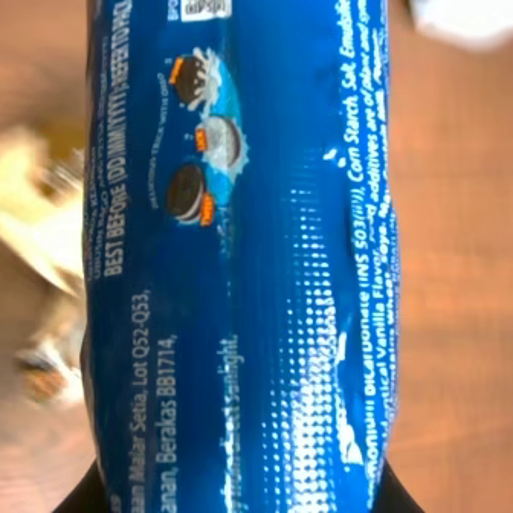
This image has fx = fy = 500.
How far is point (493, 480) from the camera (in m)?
0.496
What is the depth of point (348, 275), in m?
0.064
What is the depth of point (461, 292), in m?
0.469
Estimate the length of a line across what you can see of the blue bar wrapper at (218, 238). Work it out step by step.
Actual size ≈ 4.5 cm
Edge pixels: (84, 238), (396, 238)
Size in the image = 396 - 84 = 312 px
